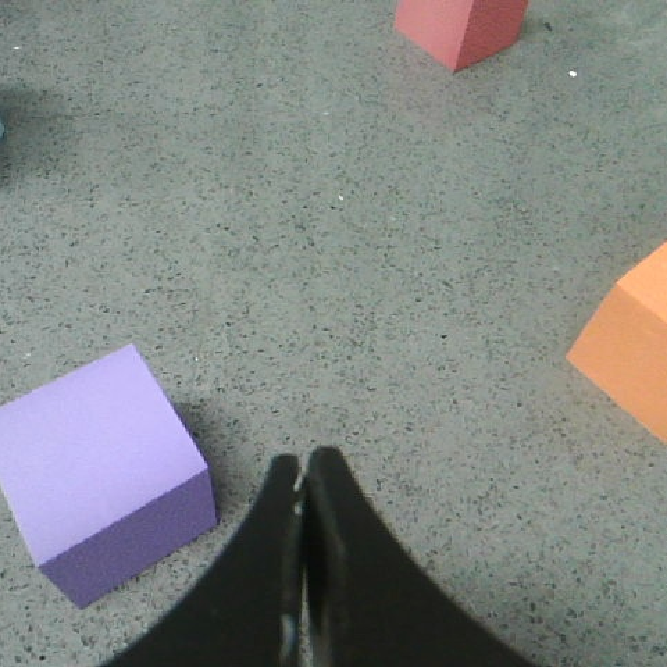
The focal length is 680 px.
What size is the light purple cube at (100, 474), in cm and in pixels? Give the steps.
Actual size ≈ 8.1 cm
Edges: (54, 381), (147, 567)
Size in the image = √((147 - 54)² + (567 - 381)²) = 208 px
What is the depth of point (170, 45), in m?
0.463
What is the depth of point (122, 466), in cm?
23.4
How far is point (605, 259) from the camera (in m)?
0.378
